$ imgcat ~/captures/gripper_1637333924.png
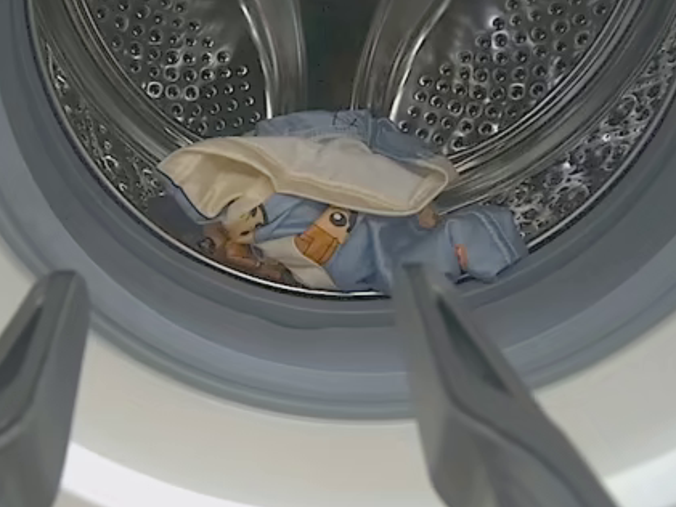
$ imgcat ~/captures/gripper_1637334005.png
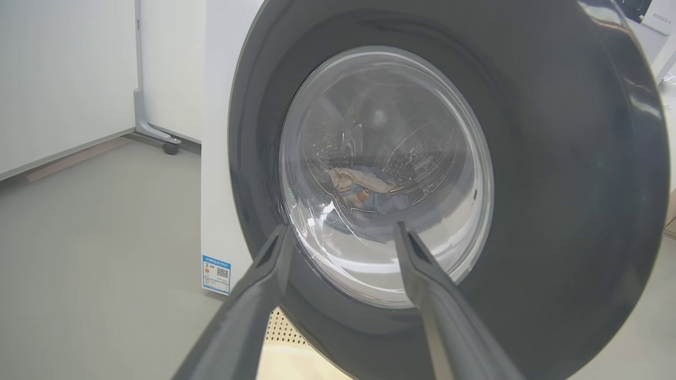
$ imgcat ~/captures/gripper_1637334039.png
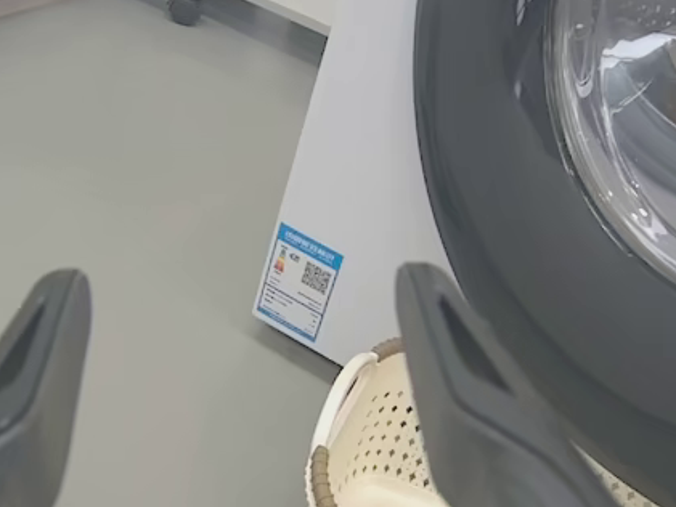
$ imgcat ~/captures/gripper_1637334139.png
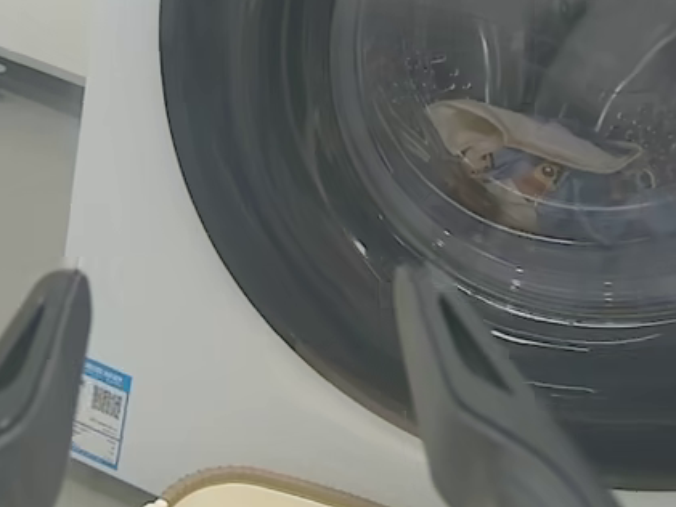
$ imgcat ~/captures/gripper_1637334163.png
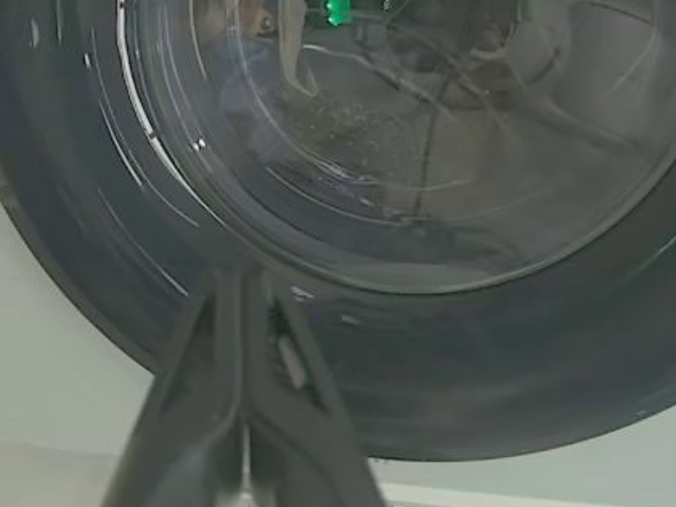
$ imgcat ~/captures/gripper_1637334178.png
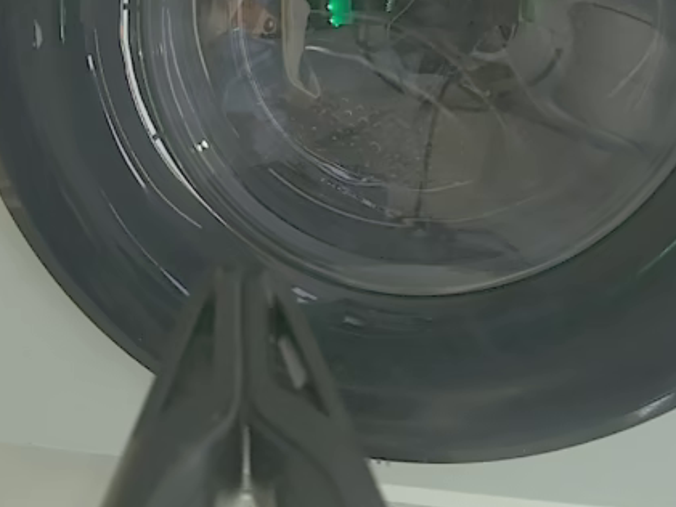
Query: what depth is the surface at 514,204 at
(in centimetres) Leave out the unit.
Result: 40
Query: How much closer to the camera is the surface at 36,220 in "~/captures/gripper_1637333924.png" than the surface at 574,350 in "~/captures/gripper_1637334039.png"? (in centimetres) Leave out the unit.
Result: 21
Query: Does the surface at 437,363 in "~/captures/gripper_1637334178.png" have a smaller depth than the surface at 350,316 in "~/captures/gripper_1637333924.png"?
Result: No.
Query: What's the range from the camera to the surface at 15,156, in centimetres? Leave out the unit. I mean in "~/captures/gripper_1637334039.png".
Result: 78
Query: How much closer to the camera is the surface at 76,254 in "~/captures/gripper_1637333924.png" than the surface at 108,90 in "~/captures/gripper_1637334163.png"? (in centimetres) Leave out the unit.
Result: 8
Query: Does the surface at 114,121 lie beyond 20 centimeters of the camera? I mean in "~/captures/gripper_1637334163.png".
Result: Yes.
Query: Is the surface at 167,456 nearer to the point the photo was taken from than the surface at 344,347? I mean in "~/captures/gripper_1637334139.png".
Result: No.
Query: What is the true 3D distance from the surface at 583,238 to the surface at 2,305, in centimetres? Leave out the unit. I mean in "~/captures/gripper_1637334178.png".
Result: 31
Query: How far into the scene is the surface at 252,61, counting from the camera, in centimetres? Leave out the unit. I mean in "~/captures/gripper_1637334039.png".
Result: 108
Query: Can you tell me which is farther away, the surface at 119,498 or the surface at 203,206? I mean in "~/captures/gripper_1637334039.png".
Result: surface at 203,206
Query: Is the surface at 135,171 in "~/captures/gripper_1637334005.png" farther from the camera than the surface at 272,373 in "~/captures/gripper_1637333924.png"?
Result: Yes.
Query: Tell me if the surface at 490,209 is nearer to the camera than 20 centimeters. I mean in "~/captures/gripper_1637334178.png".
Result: No.
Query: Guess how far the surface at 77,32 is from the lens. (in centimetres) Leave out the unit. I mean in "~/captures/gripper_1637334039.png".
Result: 101
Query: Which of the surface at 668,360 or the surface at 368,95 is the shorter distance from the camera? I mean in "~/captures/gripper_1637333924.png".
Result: surface at 668,360
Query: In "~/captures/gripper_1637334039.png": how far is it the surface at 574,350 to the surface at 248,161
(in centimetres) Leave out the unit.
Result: 50
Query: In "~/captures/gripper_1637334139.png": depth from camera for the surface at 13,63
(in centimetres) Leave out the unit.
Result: 98
